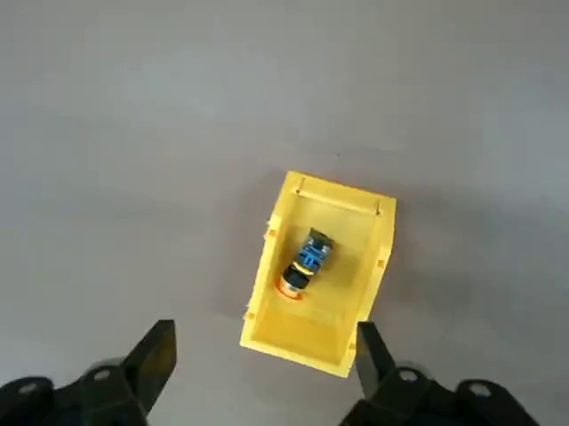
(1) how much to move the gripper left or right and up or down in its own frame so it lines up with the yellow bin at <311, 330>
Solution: Right by 33 millimetres and down by 105 millimetres.
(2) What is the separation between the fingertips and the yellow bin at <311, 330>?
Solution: Roughly 247 millimetres.
